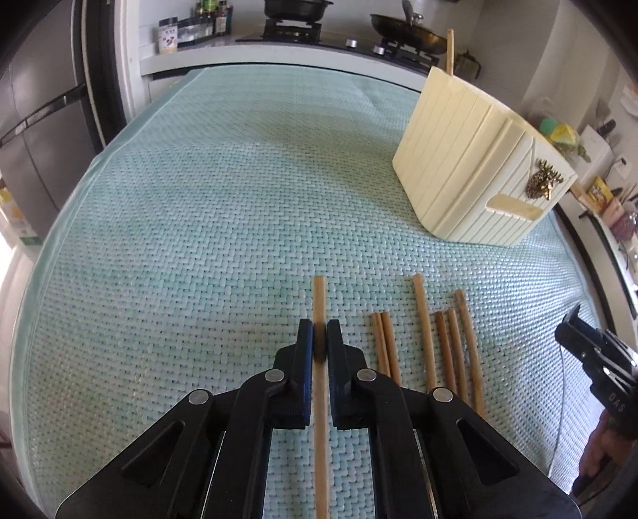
In the actual world, the woven pale green mat @ (199, 240) is how far from the single wooden chopstick @ (319, 296)? A rough figure will do.
9 cm

Say how far the surface at (428, 100) is from the holder @ (459, 168). A rough figure will do.
8 cm

Tell me the distance between the camera and the woven pale green mat @ (199, 240). A rough figure will do.
16 cm

Which is the far one, the holder @ (459, 168) or the surface at (242, 73)?
the surface at (242, 73)

